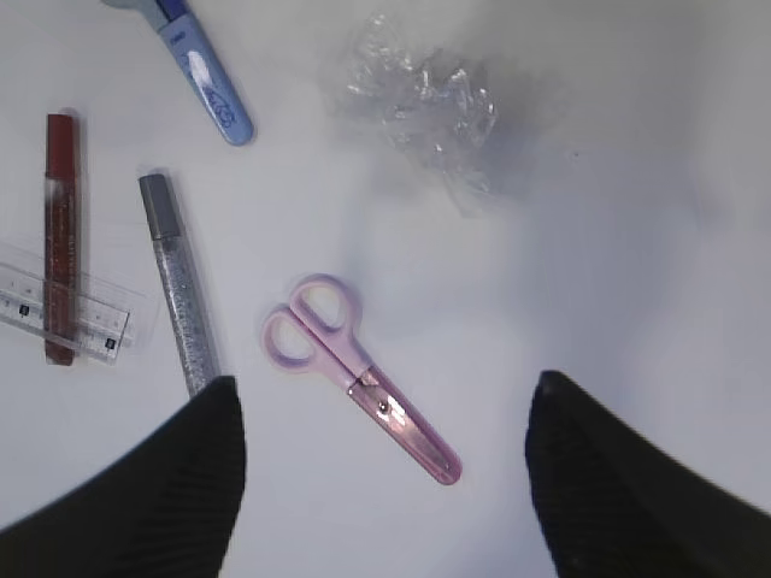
1. To avoid crossing, the arm entering from the image's left edge should take which object, the blue scissor handle or the scissors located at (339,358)?
the blue scissor handle
2. After a quarter turn counterclockwise, is the blue scissor handle below or above the scissors?
below
